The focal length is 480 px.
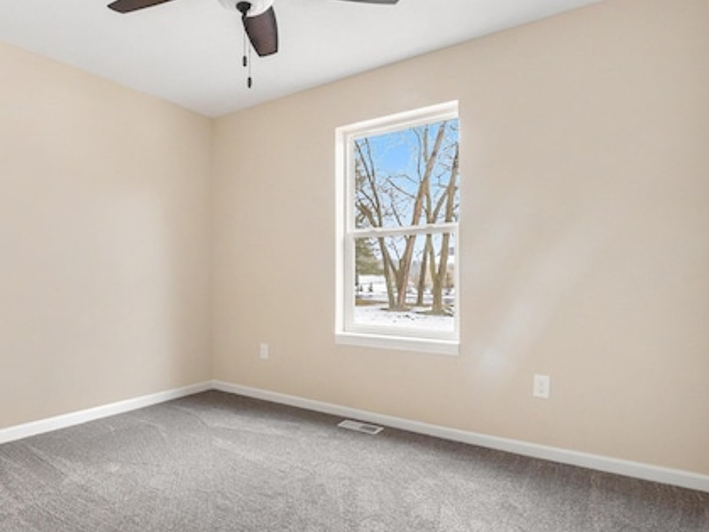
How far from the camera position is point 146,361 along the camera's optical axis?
358cm

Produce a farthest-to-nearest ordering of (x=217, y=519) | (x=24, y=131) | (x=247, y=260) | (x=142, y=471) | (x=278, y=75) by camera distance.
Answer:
(x=247, y=260) > (x=278, y=75) > (x=24, y=131) > (x=142, y=471) > (x=217, y=519)

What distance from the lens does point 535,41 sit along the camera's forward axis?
2.90m

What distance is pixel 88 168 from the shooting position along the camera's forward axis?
321cm

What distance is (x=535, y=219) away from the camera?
2.86 metres

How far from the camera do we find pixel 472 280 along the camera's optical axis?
120 inches

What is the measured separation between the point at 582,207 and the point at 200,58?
247 centimetres

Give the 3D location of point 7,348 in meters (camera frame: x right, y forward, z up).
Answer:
(-2.15, 2.71, -0.51)

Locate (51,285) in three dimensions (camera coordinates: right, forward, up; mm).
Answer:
(-2017, 2959, -128)

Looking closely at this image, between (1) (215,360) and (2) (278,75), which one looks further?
(1) (215,360)

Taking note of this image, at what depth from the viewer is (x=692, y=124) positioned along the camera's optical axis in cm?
252

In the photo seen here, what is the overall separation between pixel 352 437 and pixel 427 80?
91.9 inches

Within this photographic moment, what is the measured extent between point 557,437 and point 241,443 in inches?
70.8

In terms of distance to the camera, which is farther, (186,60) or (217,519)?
(186,60)

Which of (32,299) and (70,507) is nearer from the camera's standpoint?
(70,507)

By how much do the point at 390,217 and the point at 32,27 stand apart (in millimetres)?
2518

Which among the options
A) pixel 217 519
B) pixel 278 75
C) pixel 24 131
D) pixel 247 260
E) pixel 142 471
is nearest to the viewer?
pixel 217 519

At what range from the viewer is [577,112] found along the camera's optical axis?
9.10ft

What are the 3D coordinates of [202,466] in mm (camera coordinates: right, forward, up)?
(-825, 2471, -1078)

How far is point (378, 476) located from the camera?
247 centimetres

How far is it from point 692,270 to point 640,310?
0.28 metres

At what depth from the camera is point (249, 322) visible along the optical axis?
3.99m

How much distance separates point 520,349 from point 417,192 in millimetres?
1239
